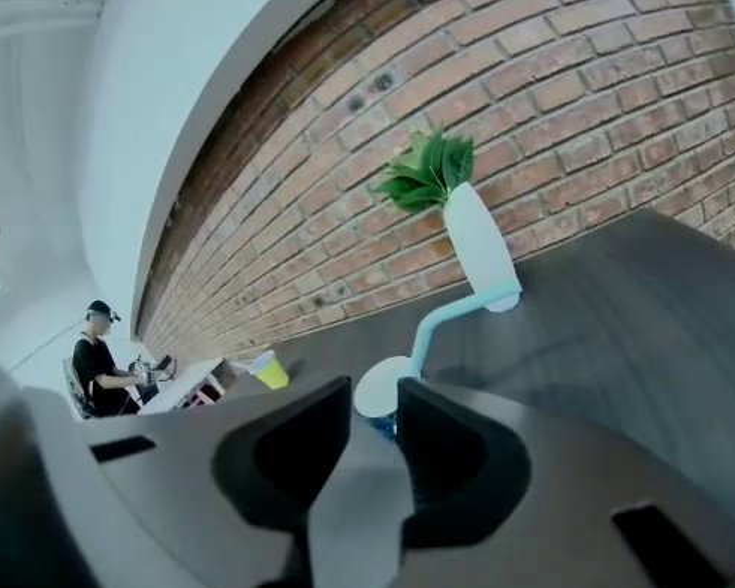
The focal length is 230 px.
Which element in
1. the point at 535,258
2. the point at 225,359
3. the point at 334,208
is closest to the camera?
the point at 535,258

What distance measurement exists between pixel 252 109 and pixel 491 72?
1.828 feet

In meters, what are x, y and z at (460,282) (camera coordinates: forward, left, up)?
(0.490, -0.211, 0.025)

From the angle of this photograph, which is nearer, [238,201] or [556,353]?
[556,353]

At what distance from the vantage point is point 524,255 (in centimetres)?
40.9

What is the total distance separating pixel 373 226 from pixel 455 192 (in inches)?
9.70

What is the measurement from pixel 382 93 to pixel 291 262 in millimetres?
494

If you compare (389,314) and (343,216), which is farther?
(389,314)

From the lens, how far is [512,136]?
30.8cm

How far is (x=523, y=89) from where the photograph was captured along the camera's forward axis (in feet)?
0.834

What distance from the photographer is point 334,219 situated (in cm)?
52.1

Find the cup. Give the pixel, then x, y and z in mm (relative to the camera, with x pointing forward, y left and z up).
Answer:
(382, 388), at (221, -15, -95)

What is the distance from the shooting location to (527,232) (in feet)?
1.266

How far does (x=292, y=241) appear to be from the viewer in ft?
1.972

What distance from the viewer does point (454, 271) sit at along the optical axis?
485 mm

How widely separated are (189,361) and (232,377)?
0.787 meters

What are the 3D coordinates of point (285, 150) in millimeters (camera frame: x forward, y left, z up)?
(468, 204, 347)

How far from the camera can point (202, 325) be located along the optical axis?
1.135m
